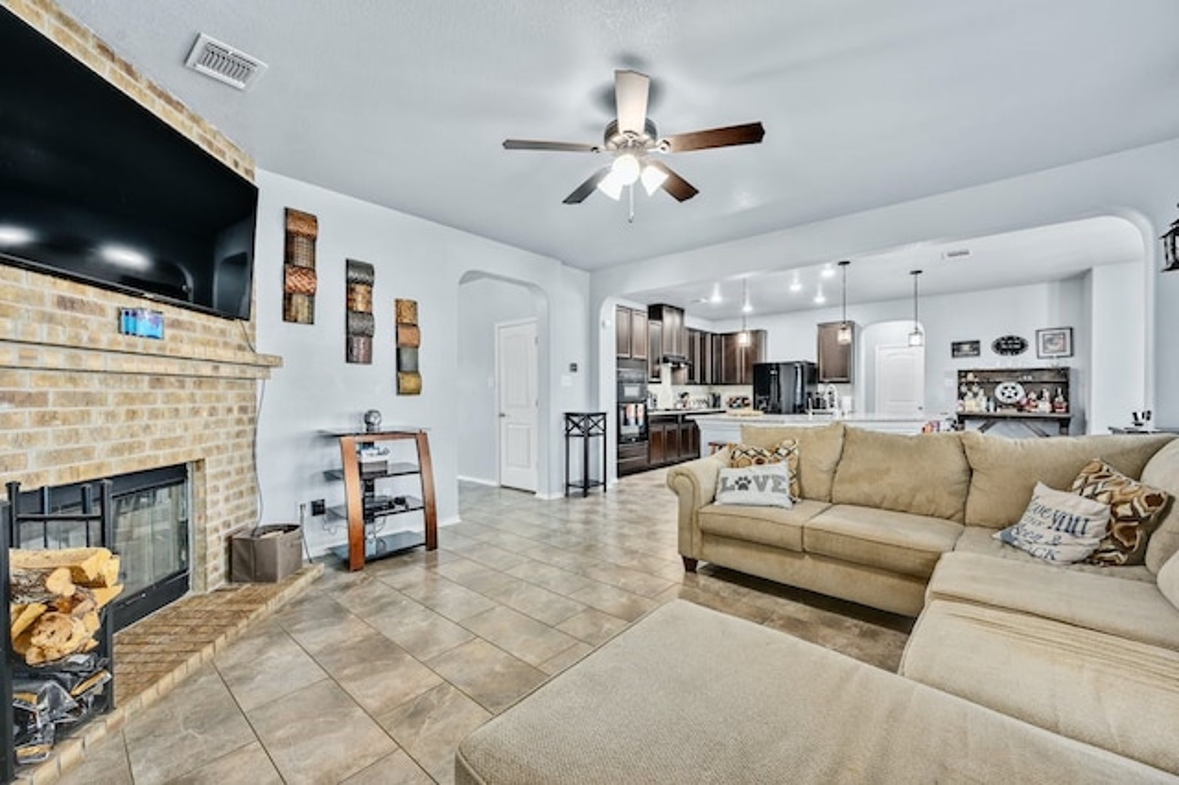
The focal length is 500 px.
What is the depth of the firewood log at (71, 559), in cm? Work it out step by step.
Endpoints: (10, 566), (118, 566)
Actual span ≈ 36.3 cm
Apparent span = 118 − 10 = 108 px
Distance = focal length × actual span ÷ apparent span = 500 × 36.3 ÷ 108 = 168.1 cm
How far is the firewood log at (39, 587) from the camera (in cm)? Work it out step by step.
Endpoints: (9, 585), (75, 585)
Actual span ≈ 20.8 cm
Apparent span = 75 − 9 = 66 px
Distance = focal length × actual span ÷ apparent span = 500 × 20.8 ÷ 66 = 157.6 cm
